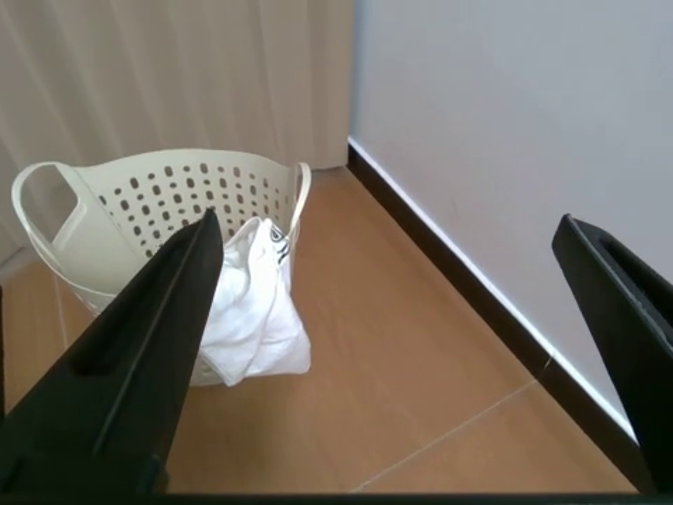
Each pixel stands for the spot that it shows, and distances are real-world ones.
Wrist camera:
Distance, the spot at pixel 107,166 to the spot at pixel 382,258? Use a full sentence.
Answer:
The actual distance between the spot at pixel 107,166 and the spot at pixel 382,258 is close to 651 mm.
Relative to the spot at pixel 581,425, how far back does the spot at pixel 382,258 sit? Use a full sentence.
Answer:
The distance from the camera to the spot at pixel 382,258 exceeds that to the spot at pixel 581,425 by 325 mm.
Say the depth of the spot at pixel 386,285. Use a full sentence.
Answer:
The z-distance from the camera to the spot at pixel 386,285 is 1100 mm.
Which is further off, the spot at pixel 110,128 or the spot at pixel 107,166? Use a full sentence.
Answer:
Between the spot at pixel 107,166 and the spot at pixel 110,128, the one that lies farther from the camera is the spot at pixel 110,128.
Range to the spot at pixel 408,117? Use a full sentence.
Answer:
The image puts the spot at pixel 408,117 at a depth of 1048 mm.
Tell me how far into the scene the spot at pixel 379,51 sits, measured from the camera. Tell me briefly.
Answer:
The spot at pixel 379,51 sits 1063 mm from the camera.
